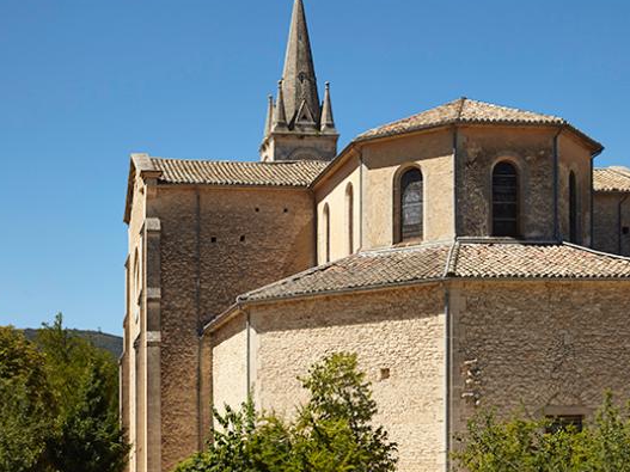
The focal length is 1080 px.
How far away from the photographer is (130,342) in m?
40.3

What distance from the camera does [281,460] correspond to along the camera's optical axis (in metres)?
21.8

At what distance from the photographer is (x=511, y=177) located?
27.0m

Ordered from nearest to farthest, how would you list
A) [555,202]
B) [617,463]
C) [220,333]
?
1. [617,463]
2. [555,202]
3. [220,333]

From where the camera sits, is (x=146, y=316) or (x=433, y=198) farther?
(x=146, y=316)

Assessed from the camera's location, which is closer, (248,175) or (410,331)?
(410,331)

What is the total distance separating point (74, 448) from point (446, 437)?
1599 centimetres

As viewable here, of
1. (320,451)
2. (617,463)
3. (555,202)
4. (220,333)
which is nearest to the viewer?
(617,463)

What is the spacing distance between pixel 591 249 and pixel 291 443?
1041cm

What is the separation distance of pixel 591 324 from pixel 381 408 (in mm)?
4987

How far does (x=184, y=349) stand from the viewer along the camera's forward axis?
1355 inches

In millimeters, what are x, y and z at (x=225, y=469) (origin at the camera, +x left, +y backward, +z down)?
(2050, -24944, 5337)

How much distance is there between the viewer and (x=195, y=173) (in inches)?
1411

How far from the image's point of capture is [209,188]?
3515cm

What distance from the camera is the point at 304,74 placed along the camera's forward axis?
53.7m

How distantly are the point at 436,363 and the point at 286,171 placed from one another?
49.0ft

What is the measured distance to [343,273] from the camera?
2664 centimetres

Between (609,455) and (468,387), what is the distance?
7.00m

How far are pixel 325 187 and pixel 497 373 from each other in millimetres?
12302

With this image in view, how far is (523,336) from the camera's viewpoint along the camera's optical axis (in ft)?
76.7

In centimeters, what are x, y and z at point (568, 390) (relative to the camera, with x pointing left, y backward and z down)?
(-548, -2327, 334)

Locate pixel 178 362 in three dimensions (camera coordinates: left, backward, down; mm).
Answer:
(4284, -34272, 3985)

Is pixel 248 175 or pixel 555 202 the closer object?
pixel 555 202
